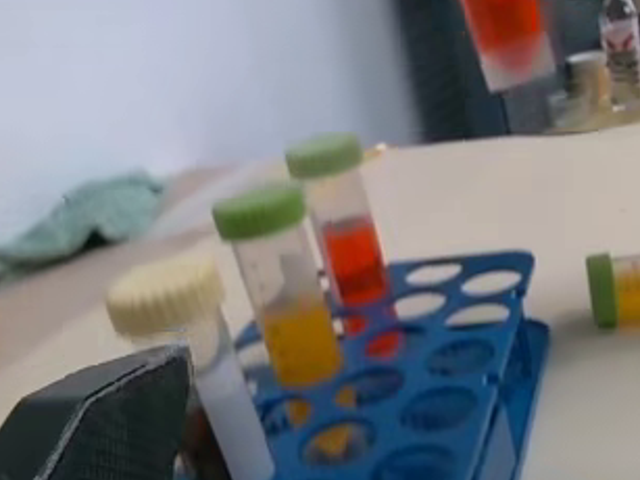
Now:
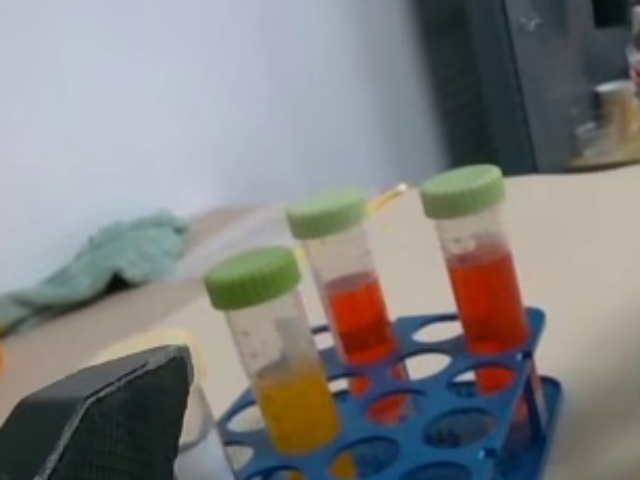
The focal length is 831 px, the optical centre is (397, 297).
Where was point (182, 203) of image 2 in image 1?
[157, 163]
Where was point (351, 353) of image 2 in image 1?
[346, 295]
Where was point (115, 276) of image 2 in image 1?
[94, 233]
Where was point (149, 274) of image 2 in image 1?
[127, 232]
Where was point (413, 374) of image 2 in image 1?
[408, 313]
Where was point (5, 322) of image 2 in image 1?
out of view
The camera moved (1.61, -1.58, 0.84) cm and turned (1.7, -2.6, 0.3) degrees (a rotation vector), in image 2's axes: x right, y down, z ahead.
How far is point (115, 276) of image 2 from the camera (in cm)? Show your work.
Same point in image 1: (94, 233)
Lens distortion: small
Corrected for the turn = (94, 233) rotated by (-1.7, 2.6, -0.3) degrees = (136, 260)
Shift in x = 136 - 115 = 21 px
Pixels from centre = 136 - 397 = -261 px
Depth = (focal length * move right - pixels from centre * move ahead) / shift = (831 * 1.61 - (-261) * 0.84) / 21 = (1337.91 - (-219.24)) / 21 = 1557.15 / 21 = 74.2 cm
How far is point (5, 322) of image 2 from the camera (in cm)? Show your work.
Same point in image 1: out of view, so can't triangulate
Estimated depth ≈ 69.7 cm
